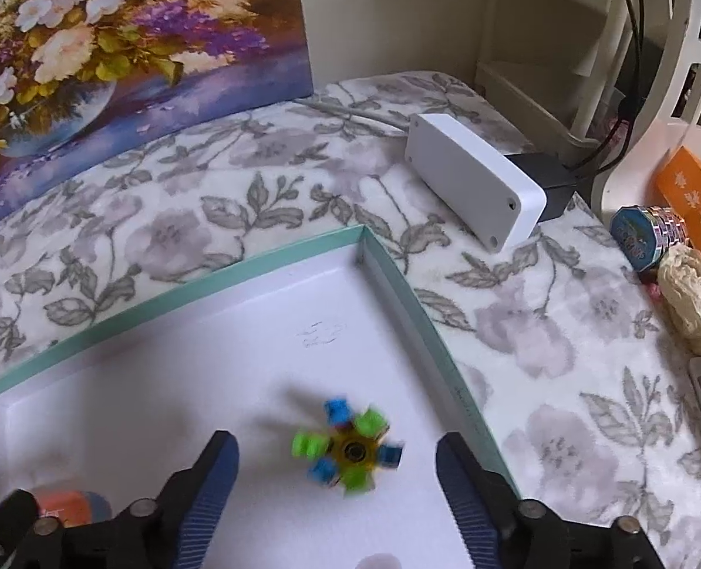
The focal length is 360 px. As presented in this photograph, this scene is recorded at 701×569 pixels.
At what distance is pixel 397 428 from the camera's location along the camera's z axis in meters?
0.17

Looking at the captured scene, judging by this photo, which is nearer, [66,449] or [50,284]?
[66,449]

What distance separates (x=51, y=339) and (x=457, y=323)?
11.12 inches

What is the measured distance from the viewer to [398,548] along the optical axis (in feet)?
0.43

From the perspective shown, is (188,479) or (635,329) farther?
(635,329)

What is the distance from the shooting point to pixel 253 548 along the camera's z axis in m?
0.13

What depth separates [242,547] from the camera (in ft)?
0.43

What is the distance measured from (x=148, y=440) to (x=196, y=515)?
12.3cm

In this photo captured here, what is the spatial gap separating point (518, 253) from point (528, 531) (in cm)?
20.7

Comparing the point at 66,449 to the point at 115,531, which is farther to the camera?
the point at 66,449

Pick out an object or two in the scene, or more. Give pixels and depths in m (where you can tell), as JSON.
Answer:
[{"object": "round tin", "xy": [644, 233]}, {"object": "spinner toy", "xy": [351, 450], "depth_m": 0.132}]

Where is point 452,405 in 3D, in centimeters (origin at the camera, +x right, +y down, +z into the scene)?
(5.0, 5.7, 16.2)

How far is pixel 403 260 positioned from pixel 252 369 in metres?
0.12

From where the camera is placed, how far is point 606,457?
0.15m

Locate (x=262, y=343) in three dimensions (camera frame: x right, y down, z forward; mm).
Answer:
(-49, 32, 194)

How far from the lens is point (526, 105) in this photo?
14.79 inches

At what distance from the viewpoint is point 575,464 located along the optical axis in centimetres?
15.3

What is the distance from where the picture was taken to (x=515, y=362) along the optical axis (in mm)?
189
